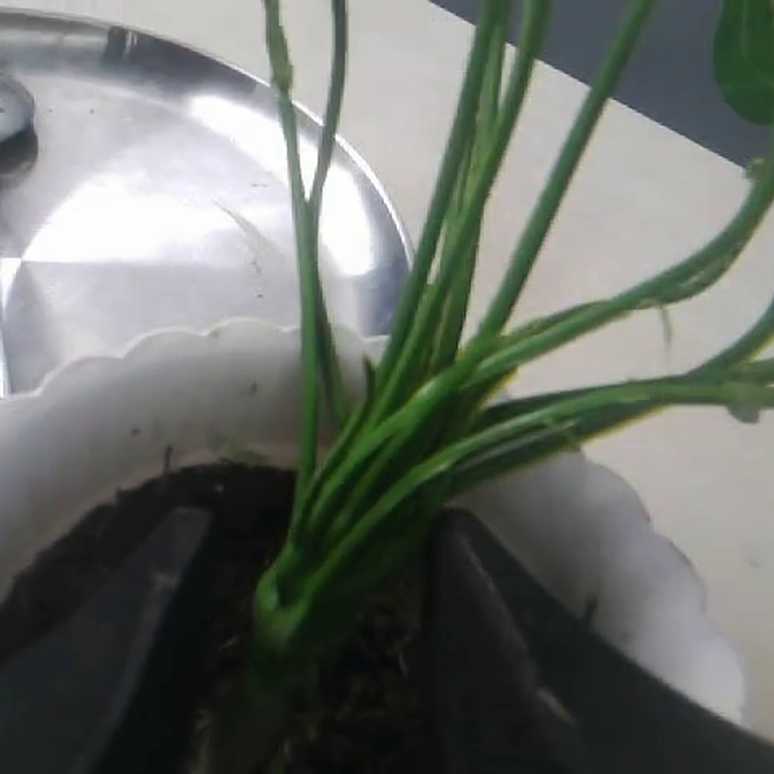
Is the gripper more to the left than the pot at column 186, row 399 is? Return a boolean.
false

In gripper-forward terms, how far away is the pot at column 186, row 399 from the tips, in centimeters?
3.4

